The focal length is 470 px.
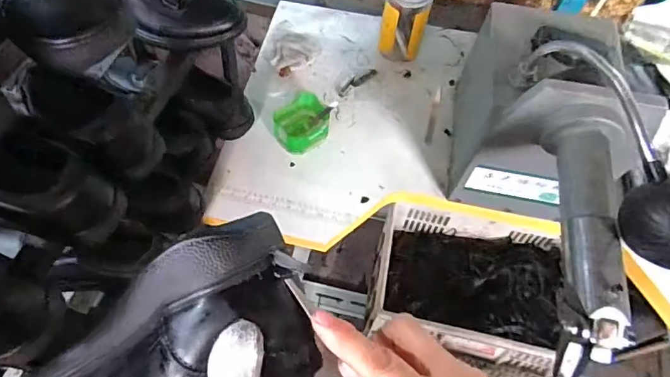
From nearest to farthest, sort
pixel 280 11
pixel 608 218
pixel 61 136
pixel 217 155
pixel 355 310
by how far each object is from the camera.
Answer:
pixel 61 136
pixel 608 218
pixel 217 155
pixel 280 11
pixel 355 310

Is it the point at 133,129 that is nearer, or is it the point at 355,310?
the point at 133,129

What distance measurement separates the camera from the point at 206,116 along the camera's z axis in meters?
0.801

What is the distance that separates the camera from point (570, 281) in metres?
0.511

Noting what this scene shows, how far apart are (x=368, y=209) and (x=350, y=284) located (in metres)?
0.836

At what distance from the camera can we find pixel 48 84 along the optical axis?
0.476 metres

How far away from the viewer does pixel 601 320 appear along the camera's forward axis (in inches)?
18.62

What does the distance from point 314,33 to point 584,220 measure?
0.704m

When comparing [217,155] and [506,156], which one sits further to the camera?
[217,155]

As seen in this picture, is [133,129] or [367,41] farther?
[367,41]

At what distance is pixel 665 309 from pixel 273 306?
0.810m

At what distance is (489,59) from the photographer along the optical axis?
74.7 centimetres

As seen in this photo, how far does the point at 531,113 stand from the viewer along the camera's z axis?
2.005 feet

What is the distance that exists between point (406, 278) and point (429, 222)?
183mm

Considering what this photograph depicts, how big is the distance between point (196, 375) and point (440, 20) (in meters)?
1.160

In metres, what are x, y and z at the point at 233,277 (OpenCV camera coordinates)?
(-0.055, 0.047, 0.251)

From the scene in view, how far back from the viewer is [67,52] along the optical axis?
0.318 m

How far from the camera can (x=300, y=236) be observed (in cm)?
80.5

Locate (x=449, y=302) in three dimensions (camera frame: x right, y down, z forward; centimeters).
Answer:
(31.8, 31.9, 138.3)

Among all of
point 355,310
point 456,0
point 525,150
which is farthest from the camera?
point 355,310

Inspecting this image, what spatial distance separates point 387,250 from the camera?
126.3cm

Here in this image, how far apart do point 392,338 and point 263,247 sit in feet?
0.286

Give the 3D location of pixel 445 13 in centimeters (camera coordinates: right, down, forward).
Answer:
(28.1, -45.0, 121.3)
